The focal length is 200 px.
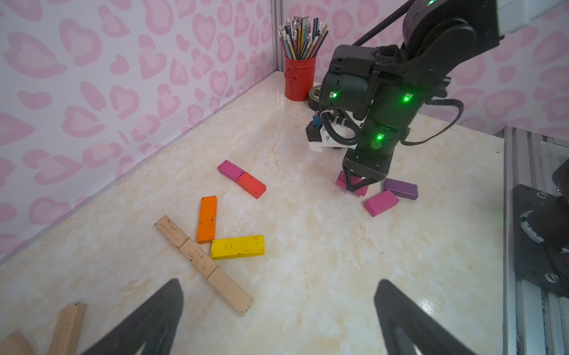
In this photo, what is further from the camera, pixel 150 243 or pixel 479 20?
pixel 150 243

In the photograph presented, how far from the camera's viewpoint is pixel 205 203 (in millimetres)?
398

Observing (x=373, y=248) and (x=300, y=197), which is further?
(x=300, y=197)

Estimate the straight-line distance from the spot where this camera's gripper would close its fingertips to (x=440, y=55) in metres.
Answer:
0.228

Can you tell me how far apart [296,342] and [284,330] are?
21 millimetres

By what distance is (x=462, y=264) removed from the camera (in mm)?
324

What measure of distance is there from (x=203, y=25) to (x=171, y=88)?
17.4 cm

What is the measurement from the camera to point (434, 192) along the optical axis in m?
0.409

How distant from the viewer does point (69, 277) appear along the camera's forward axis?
335mm

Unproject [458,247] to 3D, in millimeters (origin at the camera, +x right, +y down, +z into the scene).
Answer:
(308, 115, 339)

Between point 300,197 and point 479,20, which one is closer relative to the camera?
point 479,20

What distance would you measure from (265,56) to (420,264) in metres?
0.735

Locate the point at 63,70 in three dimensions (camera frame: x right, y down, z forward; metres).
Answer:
(-0.380, -0.176, 0.351)

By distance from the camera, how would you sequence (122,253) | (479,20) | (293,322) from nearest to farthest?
(479,20) → (293,322) → (122,253)

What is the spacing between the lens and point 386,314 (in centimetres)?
8.5

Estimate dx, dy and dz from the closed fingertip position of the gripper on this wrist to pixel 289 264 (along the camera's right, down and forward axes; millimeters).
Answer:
(19, 88, 239)

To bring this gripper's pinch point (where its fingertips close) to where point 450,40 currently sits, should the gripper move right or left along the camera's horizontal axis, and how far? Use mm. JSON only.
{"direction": "right", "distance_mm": 147}

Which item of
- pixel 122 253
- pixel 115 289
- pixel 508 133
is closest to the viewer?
pixel 115 289

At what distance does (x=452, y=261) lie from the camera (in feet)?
1.072

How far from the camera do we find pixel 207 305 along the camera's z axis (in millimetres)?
302

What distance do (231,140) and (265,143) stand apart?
9.2 cm

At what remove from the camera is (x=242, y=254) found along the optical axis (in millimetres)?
336

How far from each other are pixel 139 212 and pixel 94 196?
13.9 cm

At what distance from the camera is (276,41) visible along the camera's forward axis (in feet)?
2.398

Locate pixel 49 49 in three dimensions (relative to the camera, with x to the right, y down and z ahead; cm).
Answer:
(-38.1, -19.8, 32.9)

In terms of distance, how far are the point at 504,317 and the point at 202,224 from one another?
1.574 feet

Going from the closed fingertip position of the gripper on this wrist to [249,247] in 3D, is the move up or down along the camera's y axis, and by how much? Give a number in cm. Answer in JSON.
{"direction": "down", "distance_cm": 6.3}
